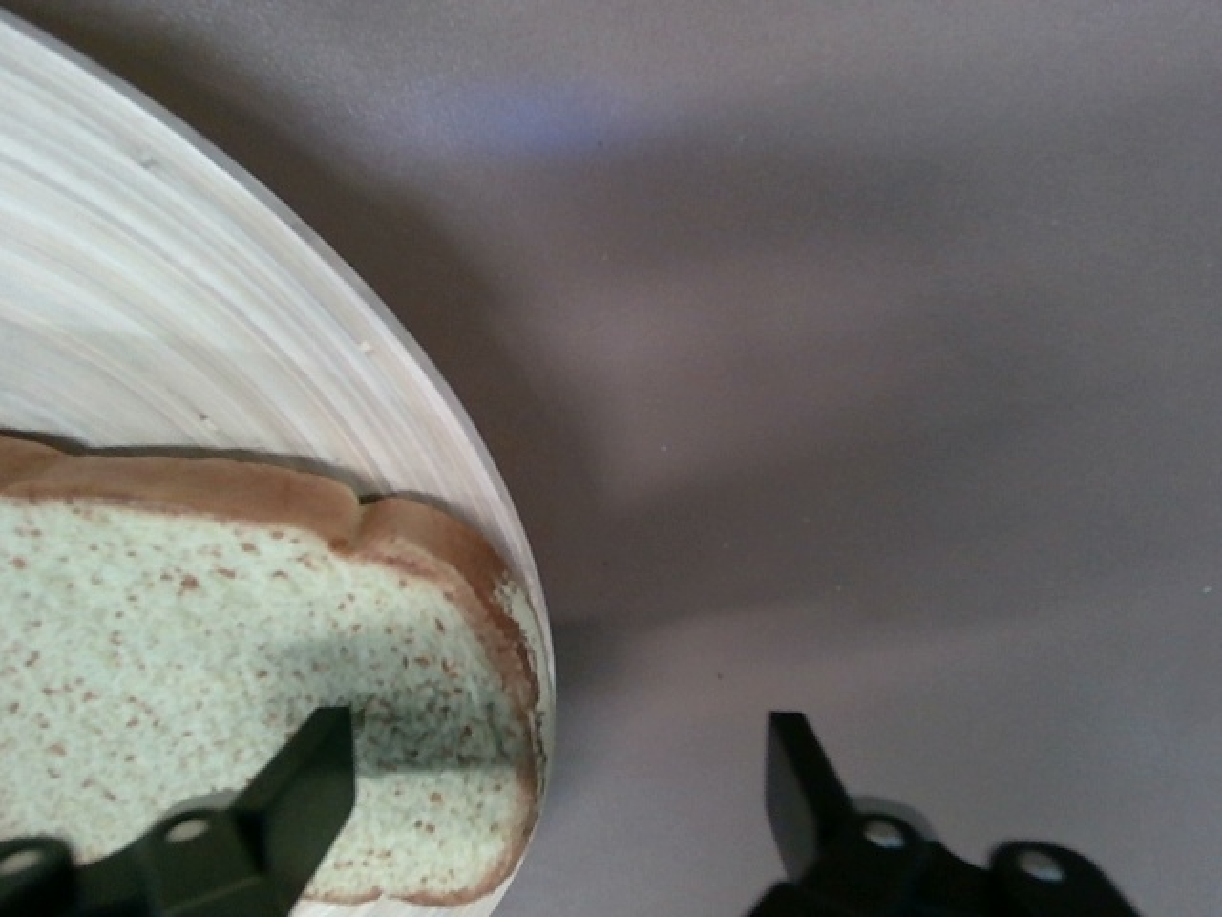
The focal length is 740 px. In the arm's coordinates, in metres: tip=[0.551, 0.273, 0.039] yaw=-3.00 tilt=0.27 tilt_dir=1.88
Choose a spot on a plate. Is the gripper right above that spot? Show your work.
Plate: at (180, 316)
Spot straight below the gripper: (567, 651)
Offset right in the picture ~ -0.069 m
Offset up in the picture ~ 0.092 m
Picture right, in the arm's axes = (cos(yaw), sin(yaw)) = (cos(-3.00), sin(-3.00)) = (-0.990, -0.141)
Picture up, in the arm's axes = (-sin(yaw), cos(yaw)) = (0.141, -0.990)
Move = offset right * picture right + offset up * picture up = -0.069 * (-0.990, -0.141) + 0.092 * (0.141, -0.990) = (0.081, -0.081) m
New position = tip + move = (0.551, 0.273) + (0.081, -0.081) = (0.632, 0.192) m
Length of the move = sqrt(0.081**2 + (-0.081)**2) = 0.115 m
Lined up (within 0.02 m)? 0.115 >= 0.02, so no
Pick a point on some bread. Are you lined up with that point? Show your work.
Bread: at (193, 602)
Spot straight below the gripper: (567, 651)
Offset right in the picture ~ -0.072 m
Offset up in the picture ~ 0.039 m
Picture right, in the arm's axes = (cos(yaw), sin(yaw)) = (cos(-3.00), sin(-3.00)) = (-0.990, -0.141)
Picture up, in the arm's axes = (-sin(yaw), cos(yaw)) = (0.141, -0.990)
Move = offset right * picture right + offset up * picture up = -0.072 * (-0.990, -0.141) + 0.039 * (0.141, -0.990) = (0.077, -0.028) m
New position = tip + move = (0.551, 0.273) + (0.077, -0.028) = (0.628, 0.245) m
Length of the move = sqrt(0.077**2 + (-0.028)**2) = 0.082 m
Lined up (within 0.02 m)? 0.082 >= 0.02, so no
